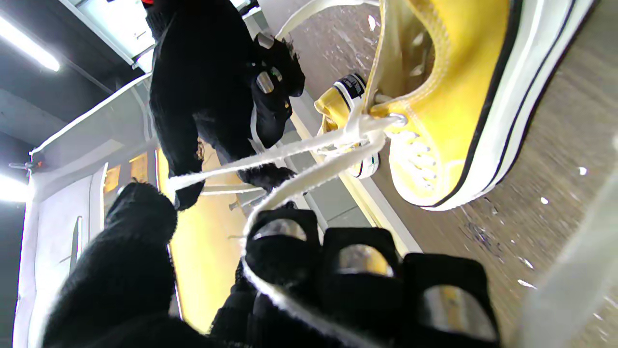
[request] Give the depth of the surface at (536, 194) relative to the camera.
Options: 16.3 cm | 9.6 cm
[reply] 16.3 cm
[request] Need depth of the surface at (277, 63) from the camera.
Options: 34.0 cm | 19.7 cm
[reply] 19.7 cm
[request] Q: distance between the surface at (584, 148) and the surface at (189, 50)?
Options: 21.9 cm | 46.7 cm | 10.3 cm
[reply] 21.9 cm
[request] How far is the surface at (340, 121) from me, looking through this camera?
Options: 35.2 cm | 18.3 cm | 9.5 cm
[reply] 35.2 cm
